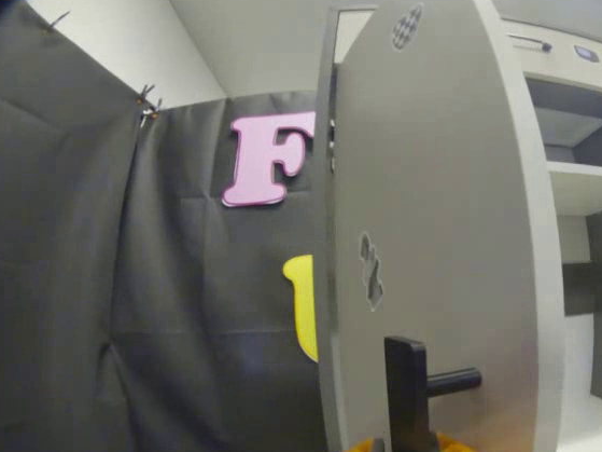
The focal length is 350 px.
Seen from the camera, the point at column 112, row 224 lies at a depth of 39.4 centimeters.
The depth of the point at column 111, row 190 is 40.1 centimeters.
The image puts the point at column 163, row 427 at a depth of 34.9 centimeters.
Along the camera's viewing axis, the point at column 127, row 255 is 39.8 centimeters out.
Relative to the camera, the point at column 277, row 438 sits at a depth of 33.6 centimeters.
